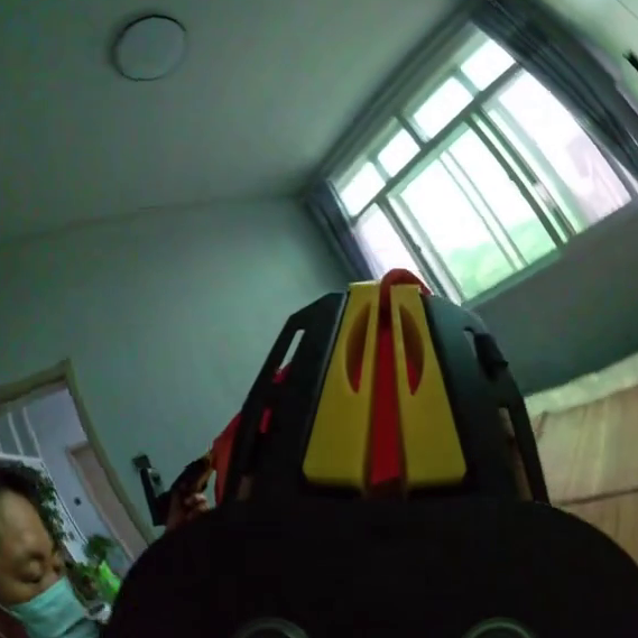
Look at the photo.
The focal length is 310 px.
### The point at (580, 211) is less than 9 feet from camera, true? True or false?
True

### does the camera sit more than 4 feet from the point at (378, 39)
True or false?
True

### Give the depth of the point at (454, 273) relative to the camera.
8.2 feet

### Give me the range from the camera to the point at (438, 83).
6.7 feet

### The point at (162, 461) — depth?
6.3 feet

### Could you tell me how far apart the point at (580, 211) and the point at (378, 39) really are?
6.4 feet

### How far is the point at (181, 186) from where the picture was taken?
8.0 feet

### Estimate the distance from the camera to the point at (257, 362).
8.3 feet

